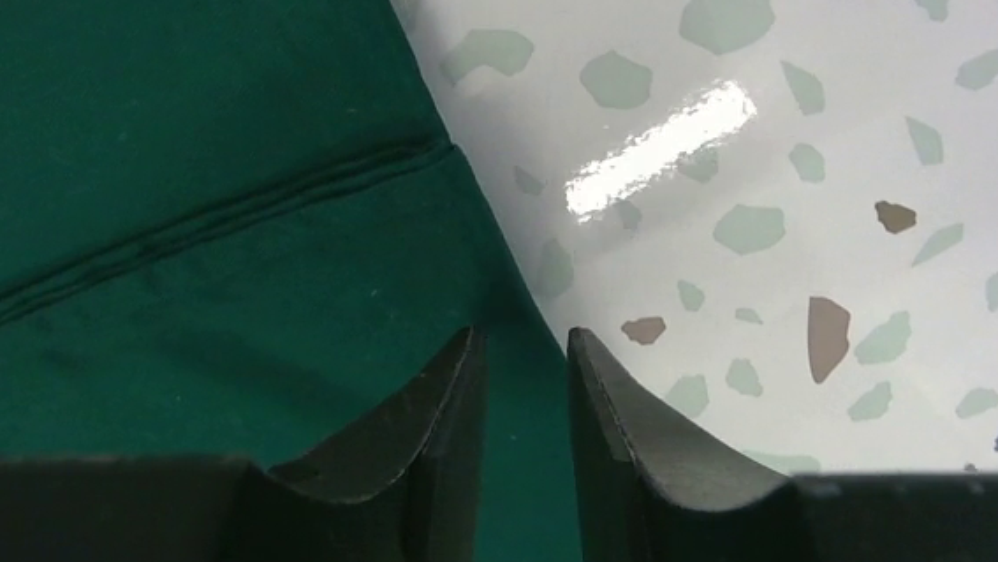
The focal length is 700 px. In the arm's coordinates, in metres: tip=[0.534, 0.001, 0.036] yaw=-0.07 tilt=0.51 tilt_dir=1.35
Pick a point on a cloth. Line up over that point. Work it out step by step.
Cloth: at (226, 228)
Going straight down, the gripper lands at: (518, 307)
Error right in the picture ≈ -0.065 m
Error up in the picture ≈ 0.023 m
Picture right, in the arm's axes = (cos(yaw), sin(yaw)) = (cos(-0.07), sin(-0.07)) = (0.998, -0.070)
Picture up, in the arm's axes = (-sin(yaw), cos(yaw)) = (0.070, 0.998)
Move = error right × picture right + error up × picture up = -0.065 × (0.998, -0.070) + 0.023 × (0.070, 0.998) = (-0.063, 0.028) m
Goal = tip + move = (0.534, 0.001) + (-0.063, 0.028) = (0.471, 0.029) m
Distance to move = √((-0.063)² + 0.028²) = 0.069 m
Lined up before moving (within 0.02 m)? 0.069 ≥ 0.02, so no
